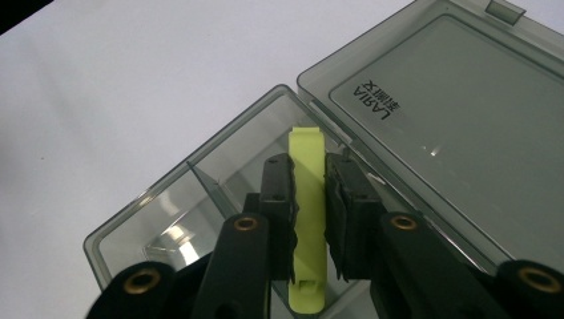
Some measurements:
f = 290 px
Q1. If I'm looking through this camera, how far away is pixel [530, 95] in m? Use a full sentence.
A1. From where the picture was taken, pixel [530, 95] is about 0.161 m away.

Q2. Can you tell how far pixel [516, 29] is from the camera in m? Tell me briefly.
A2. The z-distance from the camera to pixel [516, 29] is 0.174 m.

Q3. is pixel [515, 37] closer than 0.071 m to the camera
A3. No.

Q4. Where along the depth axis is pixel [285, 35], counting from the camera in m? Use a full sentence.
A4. As far as I can tell, pixel [285, 35] is 0.219 m from the camera.

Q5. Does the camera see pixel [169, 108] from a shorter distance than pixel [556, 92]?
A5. No.

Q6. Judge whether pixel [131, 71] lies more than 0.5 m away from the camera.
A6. No.

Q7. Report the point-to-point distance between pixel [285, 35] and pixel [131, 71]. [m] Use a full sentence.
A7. The actual distance between pixel [285, 35] and pixel [131, 71] is close to 0.130 m.

